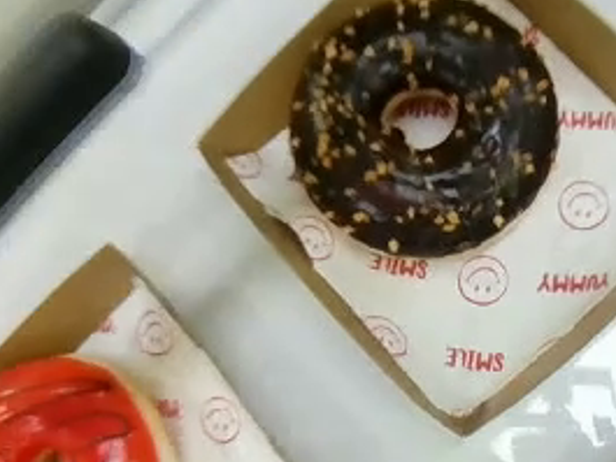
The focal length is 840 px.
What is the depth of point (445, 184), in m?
0.267
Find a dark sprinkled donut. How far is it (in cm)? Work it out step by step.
Location: (440, 200)
Opposite edges: (328, 218), (515, 31)
Size in pixels = √((515 − 328)² + (218 − 31)²) = 264 px
True size ≈ 9.0 cm
Distance = focal length × true size / size in pixels = 840 × 9.0 / 264 = 28.6 cm
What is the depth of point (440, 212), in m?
0.269
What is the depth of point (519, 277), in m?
0.290
